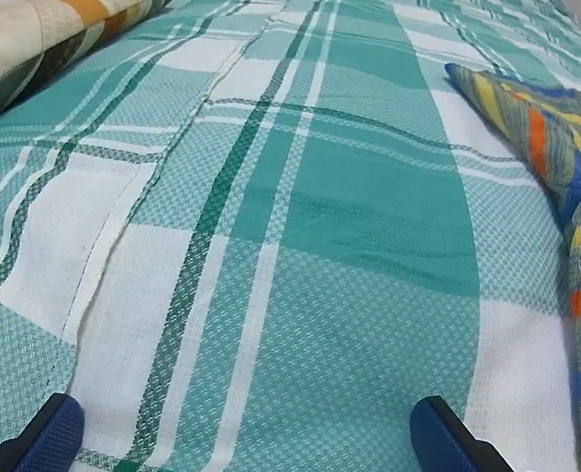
The depth gap between the spot at (x=31, y=124) and the farther spot at (x=240, y=74) is 1.8 inches.
As for the spot at (x=260, y=101) and the spot at (x=323, y=348), the farther away is the spot at (x=260, y=101).
The distance from the camera to the spot at (x=251, y=371) is 3.6 inches.
Judging by eye, the spot at (x=406, y=322) is 4.2 inches from the camera.
The spot at (x=172, y=359) lies at roughly 3.6 inches from the camera.
